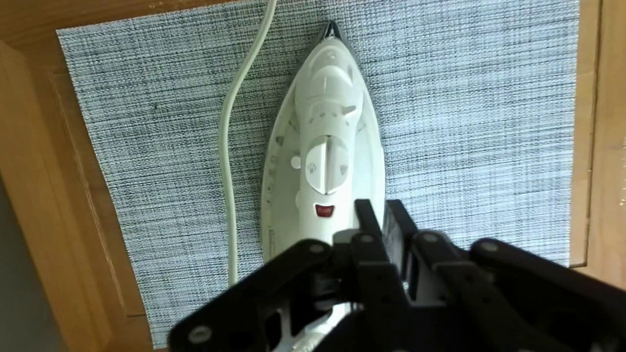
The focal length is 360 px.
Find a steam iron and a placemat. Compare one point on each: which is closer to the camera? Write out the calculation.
Steam iron: pixel (324, 159), depth ≈ 21.1 cm
Placemat: pixel (468, 60), depth ≈ 31.6 cm
Comparison: 21.1 < 31.6
Closer: steam iron
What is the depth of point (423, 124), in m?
0.332
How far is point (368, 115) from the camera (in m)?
0.290
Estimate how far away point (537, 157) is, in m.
0.338
